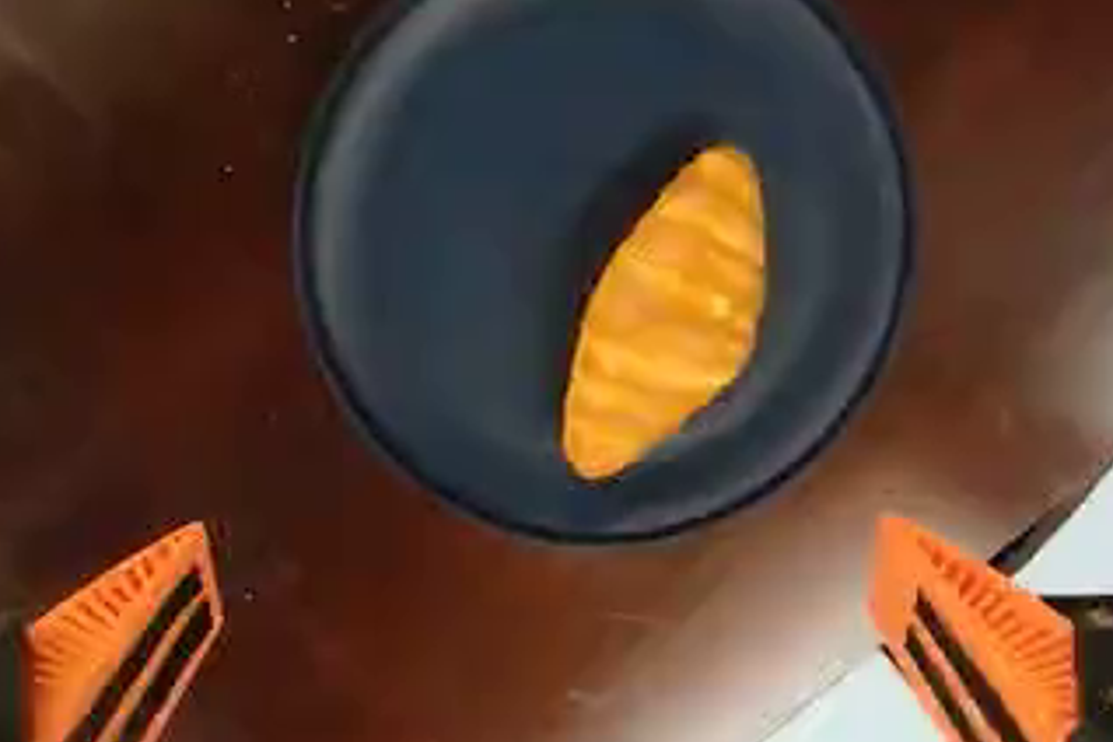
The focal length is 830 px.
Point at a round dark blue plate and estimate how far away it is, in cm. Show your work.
Location: (537, 85)
Edges: (299, 229), (908, 229)
Apparent span = 908 - 299 = 609 px
True span ≈ 25.4 cm
Distance = focal length × true span / apparent span = 830 × 25.4 / 609 = 34.6 cm
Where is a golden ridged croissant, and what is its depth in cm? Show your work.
Location: (670, 323)
Edges: (595, 476), (752, 163)
Apparent span = √((752 - 595)² + (476 - 163)²) = 350 px
True span ≈ 14.2 cm
Distance = focal length × true span / apparent span = 830 × 14.2 / 350 = 33.7 cm
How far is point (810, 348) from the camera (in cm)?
36.6
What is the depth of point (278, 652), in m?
0.392
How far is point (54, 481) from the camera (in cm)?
37.3
